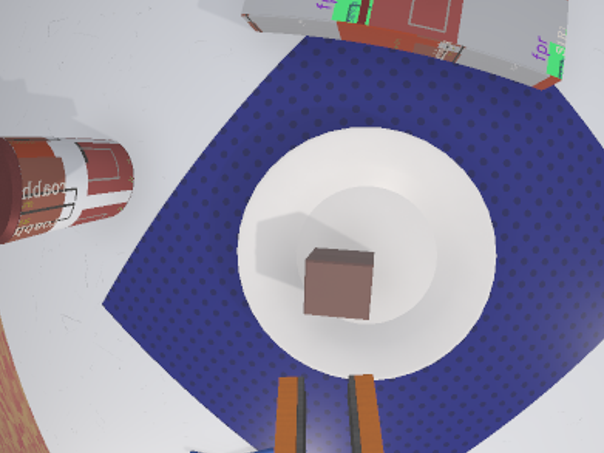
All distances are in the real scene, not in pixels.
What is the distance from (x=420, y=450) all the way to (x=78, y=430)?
0.399 m

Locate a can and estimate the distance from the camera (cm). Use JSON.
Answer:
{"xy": [47, 184], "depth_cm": 18.9}

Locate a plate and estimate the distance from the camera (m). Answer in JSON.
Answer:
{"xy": [385, 218], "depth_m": 0.245}

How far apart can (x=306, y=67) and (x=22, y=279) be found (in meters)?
0.364

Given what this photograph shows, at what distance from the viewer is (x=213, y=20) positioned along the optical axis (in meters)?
0.254

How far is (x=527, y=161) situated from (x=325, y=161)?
0.141 meters

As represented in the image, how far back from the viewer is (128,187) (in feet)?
0.902

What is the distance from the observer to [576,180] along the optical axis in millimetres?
215

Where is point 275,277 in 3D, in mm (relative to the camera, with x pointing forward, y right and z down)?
(258, -19, 36)

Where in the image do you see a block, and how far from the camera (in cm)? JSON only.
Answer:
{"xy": [339, 283], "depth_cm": 21.7}

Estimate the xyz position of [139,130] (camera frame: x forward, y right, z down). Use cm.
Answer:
(27.7, -13.1, -8.0)

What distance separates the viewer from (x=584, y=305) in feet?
0.735

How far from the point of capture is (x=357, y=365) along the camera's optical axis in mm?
249

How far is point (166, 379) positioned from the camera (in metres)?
0.307

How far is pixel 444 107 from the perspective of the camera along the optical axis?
230 mm

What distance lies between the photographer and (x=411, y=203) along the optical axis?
0.240m
